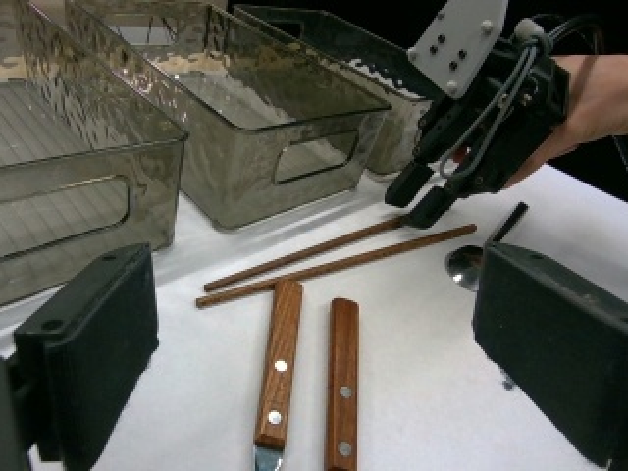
is the point at (191, 36) further away than 100 cm from cam
Write 1 for yes and 0 for no. 0
is the point at (607, 254) further away than 60 cm from cam
Write 1 for yes and 0 for no. 0
is the point at (493, 46) further away than 50 cm from cam
Write 1 for yes and 0 for no. 0
is the point at (87, 220) further away than 20 cm from cam
Write 1 for yes and 0 for no. 1
is the point at (230, 405) further away than 10 cm from cam
Write 1 for yes and 0 for no. 1
is the point at (609, 424) further away than 3 cm from cam
Write 1 for yes and 0 for no. 1
how far away is the point at (230, 405) from the point at (493, 46)
Report lengths in cm. 24.3 cm
